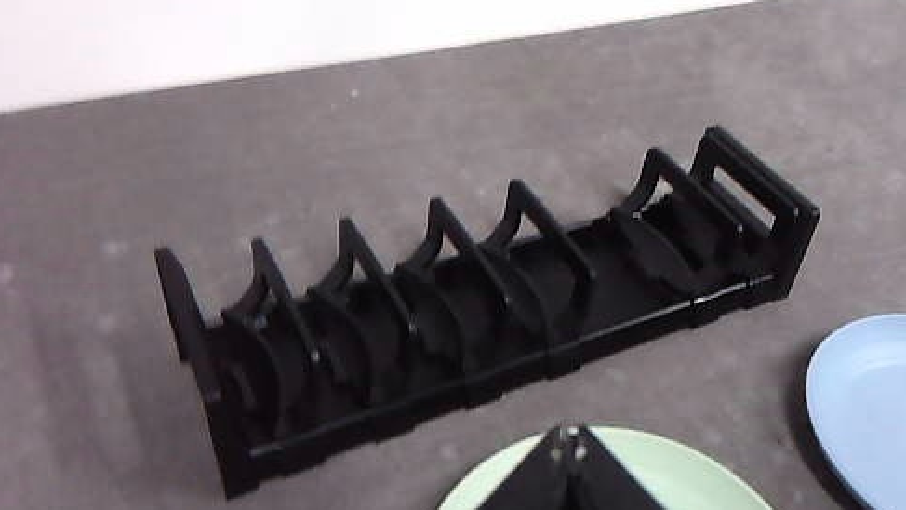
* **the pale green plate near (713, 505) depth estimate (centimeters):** 46
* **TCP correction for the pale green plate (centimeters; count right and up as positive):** (8, -20)
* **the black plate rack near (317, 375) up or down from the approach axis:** down
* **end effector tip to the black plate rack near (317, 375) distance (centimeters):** 33
